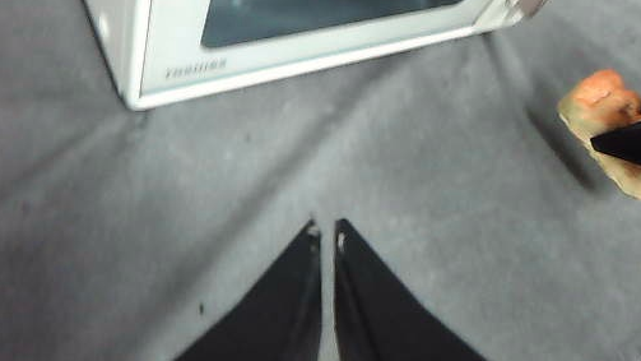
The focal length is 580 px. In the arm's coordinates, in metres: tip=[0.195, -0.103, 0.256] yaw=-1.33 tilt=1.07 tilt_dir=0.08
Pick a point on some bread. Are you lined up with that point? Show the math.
Bread: at (599, 112)
Going straight down, the gripper lands: below the image
Error right in the image ≈ 0.278 m
Error up in the image ≈ 0.224 m
Image right, in the arm's axes = (cos(yaw), sin(yaw)) = (cos(-1.33), sin(-1.33)) = (0.238, -0.971)
Image up, in the arm's axes = (-sin(yaw), cos(yaw)) = (0.971, 0.238)
Move = error right × image right + error up × image up = 0.278 × (0.238, -0.971) + 0.224 × (0.971, 0.238) = (0.284, -0.217) m
New position = tip + move = (0.195, -0.103) + (0.284, -0.217) = (0.479, -0.320) m
Distance to move = √(0.284² + (-0.217)²) = 0.357 m
Lined up (within 0.02 m)? 0.357 ≥ 0.02, so no
